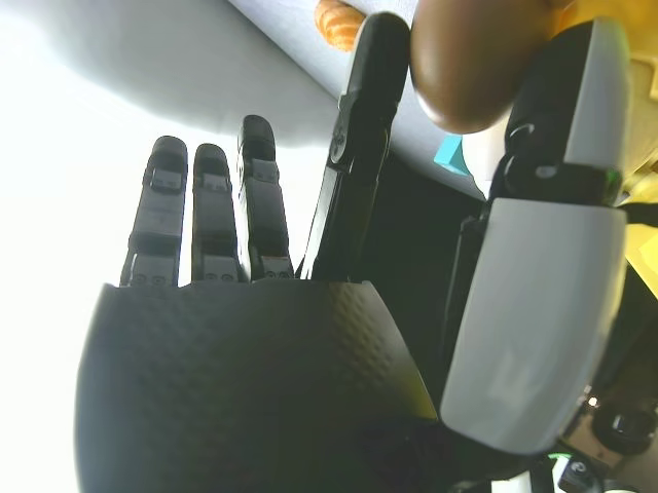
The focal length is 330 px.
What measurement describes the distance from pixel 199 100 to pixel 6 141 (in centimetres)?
14.5

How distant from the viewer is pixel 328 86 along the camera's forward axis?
374mm

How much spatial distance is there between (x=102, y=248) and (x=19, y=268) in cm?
5.9

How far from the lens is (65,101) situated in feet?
0.751

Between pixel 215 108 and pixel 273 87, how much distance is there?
0.236 ft

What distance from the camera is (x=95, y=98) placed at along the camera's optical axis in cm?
23.9

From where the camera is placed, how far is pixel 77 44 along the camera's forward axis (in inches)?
8.62

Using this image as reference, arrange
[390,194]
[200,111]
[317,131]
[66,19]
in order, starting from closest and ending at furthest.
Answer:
[66,19], [200,111], [317,131], [390,194]

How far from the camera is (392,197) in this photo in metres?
0.653

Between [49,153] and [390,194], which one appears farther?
[390,194]

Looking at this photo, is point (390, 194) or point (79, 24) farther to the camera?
point (390, 194)

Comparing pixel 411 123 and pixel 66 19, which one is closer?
pixel 66 19

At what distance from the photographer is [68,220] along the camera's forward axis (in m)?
0.257

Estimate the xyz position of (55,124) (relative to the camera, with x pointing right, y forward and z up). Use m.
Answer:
(-0.204, 0.230, 0.097)

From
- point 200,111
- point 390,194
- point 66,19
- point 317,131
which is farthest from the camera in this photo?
point 390,194

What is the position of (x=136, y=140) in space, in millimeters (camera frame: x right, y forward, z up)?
(-165, 269, 98)

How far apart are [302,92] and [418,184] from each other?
0.363m

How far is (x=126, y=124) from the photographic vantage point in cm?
26.0

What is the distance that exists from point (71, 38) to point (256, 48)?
0.151 m

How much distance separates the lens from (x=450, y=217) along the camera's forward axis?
67.0 centimetres

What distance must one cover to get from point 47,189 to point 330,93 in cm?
31.0

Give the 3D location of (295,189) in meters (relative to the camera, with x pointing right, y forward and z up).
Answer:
(-0.046, 0.416, 0.085)

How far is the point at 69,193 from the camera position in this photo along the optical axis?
25.2 cm
